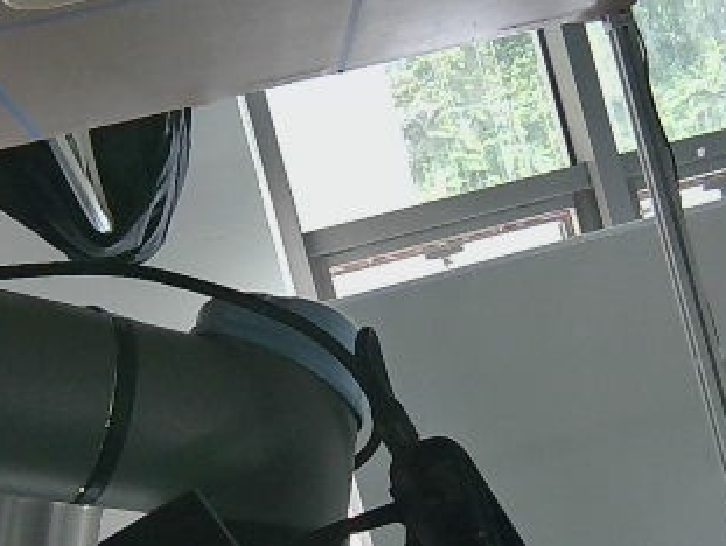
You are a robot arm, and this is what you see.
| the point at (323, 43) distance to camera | 4ft |
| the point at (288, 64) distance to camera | 4ft |
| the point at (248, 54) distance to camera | 4ft |
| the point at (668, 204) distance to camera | 5ft |
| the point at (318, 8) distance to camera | 4ft |
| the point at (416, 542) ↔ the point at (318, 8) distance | 3ft |
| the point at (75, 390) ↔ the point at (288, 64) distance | 3ft |
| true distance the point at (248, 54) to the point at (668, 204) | 2ft |
